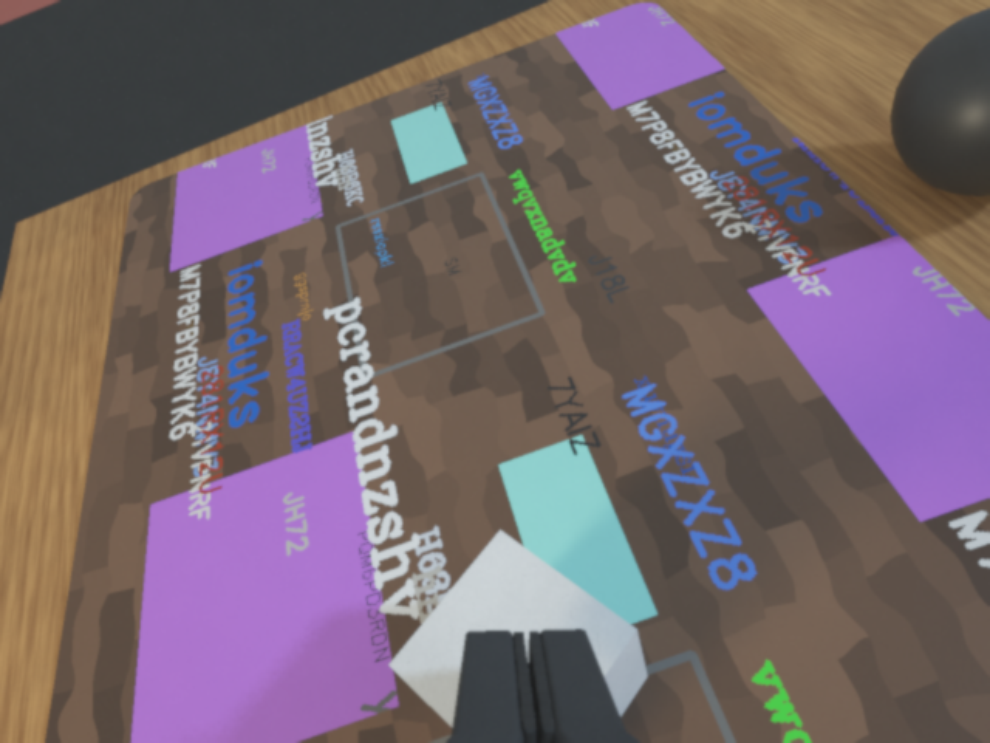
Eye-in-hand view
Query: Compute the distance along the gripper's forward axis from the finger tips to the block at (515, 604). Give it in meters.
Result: 0.021 meters
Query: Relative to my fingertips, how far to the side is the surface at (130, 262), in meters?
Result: left 0.176 meters
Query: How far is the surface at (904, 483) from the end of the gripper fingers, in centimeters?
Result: 12.1 centimeters
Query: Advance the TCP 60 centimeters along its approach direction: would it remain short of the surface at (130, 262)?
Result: no
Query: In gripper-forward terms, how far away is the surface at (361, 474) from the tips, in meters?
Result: 0.102 meters
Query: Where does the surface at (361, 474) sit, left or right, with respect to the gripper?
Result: left
